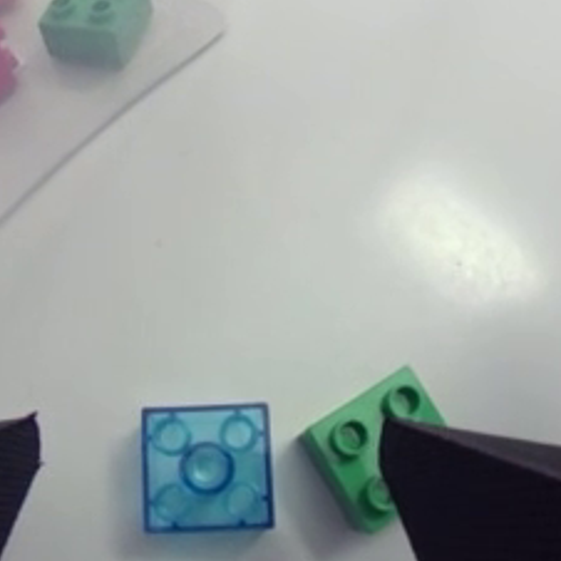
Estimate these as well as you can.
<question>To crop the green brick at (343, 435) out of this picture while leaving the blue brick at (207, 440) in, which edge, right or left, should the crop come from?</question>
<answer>Right.</answer>
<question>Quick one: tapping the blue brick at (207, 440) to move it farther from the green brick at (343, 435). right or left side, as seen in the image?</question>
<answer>Right.</answer>
